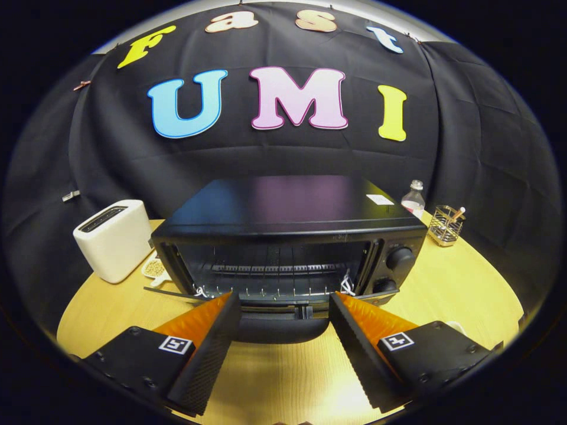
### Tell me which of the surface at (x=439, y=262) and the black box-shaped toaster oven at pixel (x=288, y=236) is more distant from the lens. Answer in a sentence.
The surface at (x=439, y=262) is farther.

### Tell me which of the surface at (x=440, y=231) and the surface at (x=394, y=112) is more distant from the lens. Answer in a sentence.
The surface at (x=394, y=112) is farther.

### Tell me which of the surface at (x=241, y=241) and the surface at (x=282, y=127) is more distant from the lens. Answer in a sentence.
The surface at (x=282, y=127) is farther.

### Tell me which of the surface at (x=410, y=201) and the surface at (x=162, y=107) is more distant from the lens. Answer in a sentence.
The surface at (x=162, y=107) is farther.

